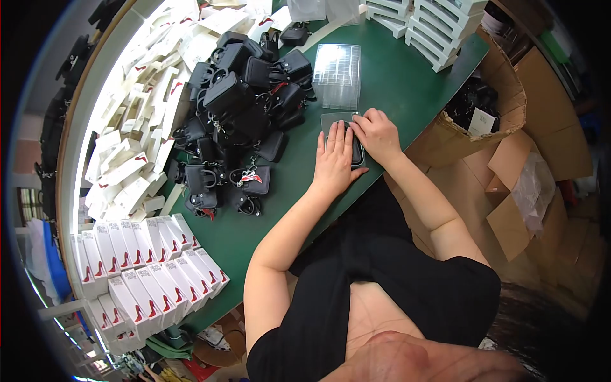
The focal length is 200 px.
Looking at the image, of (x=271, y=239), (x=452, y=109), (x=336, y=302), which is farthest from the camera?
(x=452, y=109)

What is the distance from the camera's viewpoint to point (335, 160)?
399 millimetres

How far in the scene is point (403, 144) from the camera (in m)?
0.440

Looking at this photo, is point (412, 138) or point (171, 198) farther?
point (171, 198)

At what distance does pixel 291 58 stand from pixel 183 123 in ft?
1.143

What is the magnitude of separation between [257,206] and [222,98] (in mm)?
282

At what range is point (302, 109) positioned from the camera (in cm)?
47.5

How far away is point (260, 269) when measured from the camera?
0.335 metres

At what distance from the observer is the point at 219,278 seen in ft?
1.582

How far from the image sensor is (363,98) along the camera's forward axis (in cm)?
44.4

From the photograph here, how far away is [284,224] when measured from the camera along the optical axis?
0.372 meters

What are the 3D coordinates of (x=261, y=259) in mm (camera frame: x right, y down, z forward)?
(-97, 127, 348)

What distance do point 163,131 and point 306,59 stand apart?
42.0cm

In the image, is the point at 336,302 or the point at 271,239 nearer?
the point at 336,302

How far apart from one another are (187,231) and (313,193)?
441 mm

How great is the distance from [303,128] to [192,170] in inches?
11.55

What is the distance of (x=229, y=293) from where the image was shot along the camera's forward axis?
520 millimetres

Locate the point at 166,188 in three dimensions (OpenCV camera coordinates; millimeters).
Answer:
(-526, -15, 564)

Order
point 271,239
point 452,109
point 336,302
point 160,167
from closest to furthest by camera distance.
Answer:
point 336,302 → point 271,239 → point 160,167 → point 452,109

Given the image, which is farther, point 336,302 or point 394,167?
point 394,167

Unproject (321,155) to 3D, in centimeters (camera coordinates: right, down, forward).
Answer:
(1.9, -7.7, 40.8)

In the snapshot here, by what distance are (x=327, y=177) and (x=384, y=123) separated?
16.4cm

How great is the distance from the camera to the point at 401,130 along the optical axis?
0.434m
